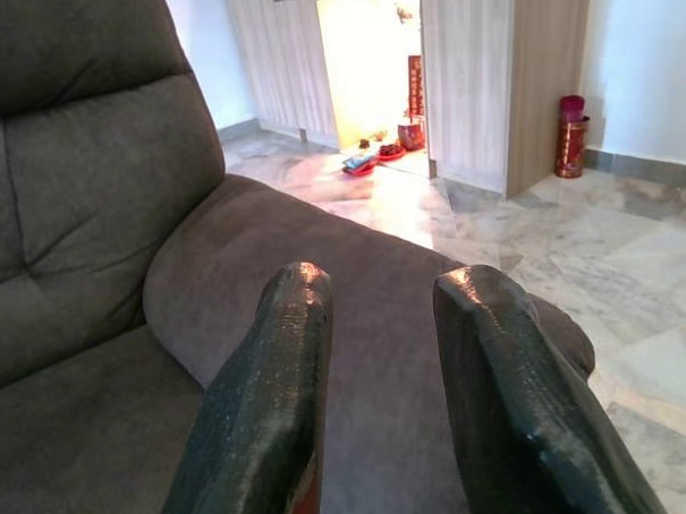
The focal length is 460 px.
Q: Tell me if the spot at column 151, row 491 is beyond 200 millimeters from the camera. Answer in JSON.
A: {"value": true}
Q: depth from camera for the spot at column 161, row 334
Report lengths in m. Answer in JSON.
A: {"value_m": 0.629}
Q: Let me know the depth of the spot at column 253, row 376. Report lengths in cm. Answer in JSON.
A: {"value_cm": 6.1}
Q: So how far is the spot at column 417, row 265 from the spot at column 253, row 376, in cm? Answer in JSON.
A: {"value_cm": 43.9}
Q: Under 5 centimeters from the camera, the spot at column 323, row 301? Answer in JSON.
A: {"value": false}
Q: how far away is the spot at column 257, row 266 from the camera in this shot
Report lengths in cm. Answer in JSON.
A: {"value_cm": 55.2}
